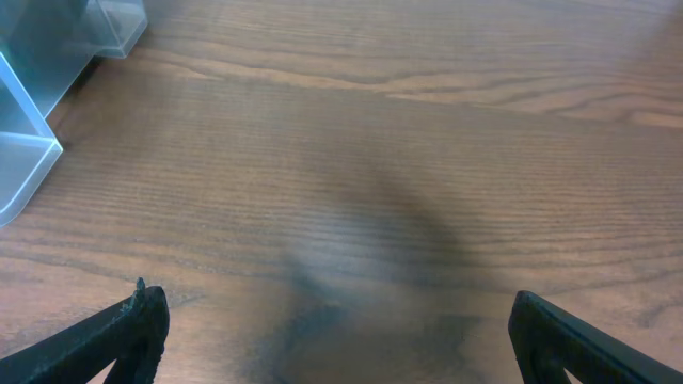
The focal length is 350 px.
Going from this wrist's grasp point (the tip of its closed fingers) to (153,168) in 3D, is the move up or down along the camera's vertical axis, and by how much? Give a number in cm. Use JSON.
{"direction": "up", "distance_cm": 5.0}

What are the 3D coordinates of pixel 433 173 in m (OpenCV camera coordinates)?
(0.071, -0.013, 0.256)

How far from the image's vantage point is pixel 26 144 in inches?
8.93

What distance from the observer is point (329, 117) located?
10.96 inches

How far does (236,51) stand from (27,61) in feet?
0.49

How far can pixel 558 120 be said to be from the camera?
30.2 centimetres

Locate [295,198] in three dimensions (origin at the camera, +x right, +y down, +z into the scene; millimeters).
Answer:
(-29, 6, 233)

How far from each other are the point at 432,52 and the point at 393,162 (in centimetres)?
15.1

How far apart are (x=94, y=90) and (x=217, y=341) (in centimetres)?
22.6

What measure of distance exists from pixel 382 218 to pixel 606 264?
151 millimetres

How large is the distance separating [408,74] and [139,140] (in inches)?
9.11

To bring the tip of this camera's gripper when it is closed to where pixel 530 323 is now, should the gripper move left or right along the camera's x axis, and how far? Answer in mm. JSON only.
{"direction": "right", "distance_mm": 49}

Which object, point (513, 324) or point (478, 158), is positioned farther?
point (478, 158)

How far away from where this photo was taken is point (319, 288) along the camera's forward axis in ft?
0.66

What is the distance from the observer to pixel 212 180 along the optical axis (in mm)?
235

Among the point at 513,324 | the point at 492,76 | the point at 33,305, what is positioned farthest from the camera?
the point at 492,76

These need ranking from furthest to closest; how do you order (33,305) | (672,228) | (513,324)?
(672,228) > (33,305) > (513,324)

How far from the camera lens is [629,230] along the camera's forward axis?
0.797 ft

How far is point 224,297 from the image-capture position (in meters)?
0.19

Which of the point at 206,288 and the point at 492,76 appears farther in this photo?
the point at 492,76

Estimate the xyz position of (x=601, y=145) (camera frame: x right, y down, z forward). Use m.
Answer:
(0.221, -0.038, 0.289)

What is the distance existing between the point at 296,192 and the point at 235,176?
44 millimetres

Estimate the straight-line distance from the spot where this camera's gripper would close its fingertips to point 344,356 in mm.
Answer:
102

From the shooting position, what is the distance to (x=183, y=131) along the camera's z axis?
257mm

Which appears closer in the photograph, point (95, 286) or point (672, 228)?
point (95, 286)

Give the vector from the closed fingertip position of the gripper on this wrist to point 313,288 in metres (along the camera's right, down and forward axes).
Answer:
(-0.014, 0.022, 0.106)

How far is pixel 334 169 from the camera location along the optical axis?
0.25 metres
